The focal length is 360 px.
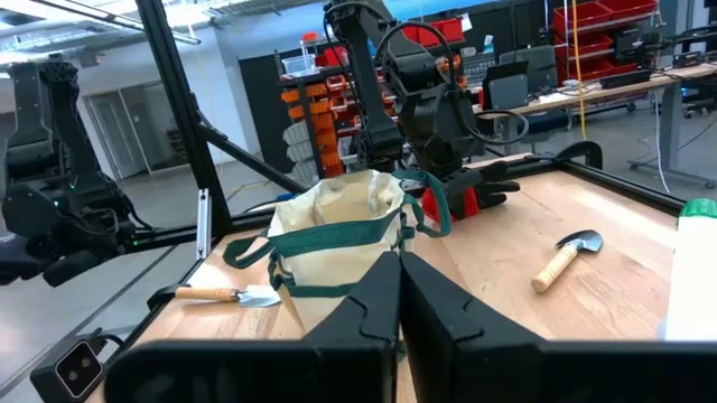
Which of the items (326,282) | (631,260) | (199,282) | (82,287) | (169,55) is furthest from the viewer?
(82,287)

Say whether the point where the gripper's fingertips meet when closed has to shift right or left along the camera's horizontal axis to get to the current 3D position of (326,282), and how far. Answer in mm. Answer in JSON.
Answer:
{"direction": "left", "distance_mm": 37}

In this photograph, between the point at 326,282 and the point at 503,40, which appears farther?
the point at 503,40

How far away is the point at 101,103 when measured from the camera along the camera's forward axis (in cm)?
488.3

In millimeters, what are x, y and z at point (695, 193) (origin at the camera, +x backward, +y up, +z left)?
(-2372, 70, -2221)

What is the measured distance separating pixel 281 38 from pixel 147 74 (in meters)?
1.859

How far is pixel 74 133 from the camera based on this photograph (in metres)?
0.708

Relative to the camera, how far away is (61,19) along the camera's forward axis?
4.119 m

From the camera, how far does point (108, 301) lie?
8.176 feet

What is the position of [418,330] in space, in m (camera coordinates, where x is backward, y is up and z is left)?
(-0.080, -0.028, -0.013)

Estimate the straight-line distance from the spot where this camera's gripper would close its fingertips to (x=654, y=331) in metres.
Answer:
0.322

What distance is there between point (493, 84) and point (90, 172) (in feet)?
6.861

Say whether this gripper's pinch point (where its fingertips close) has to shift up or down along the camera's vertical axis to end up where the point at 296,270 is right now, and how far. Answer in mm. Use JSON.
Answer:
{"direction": "down", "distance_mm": 35}

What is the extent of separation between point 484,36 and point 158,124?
462.6cm

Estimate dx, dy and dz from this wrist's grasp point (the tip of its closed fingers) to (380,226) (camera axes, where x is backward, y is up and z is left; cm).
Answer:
(-17.9, 0.0, -0.5)

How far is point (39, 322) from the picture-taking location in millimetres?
2445

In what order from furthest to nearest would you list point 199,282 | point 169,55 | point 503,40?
point 503,40
point 169,55
point 199,282

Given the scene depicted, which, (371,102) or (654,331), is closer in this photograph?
(654,331)

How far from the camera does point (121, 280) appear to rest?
112.99 inches

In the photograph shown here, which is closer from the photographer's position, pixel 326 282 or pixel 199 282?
pixel 326 282

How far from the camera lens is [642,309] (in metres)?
0.330

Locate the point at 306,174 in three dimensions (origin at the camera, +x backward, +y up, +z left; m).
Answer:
(-2.984, 0.244, 0.444)

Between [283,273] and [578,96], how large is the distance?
241.6cm

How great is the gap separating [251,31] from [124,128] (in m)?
2.204

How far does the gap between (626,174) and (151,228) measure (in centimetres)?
334.3

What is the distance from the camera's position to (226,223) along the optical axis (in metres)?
0.773

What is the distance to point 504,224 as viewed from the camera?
558 mm
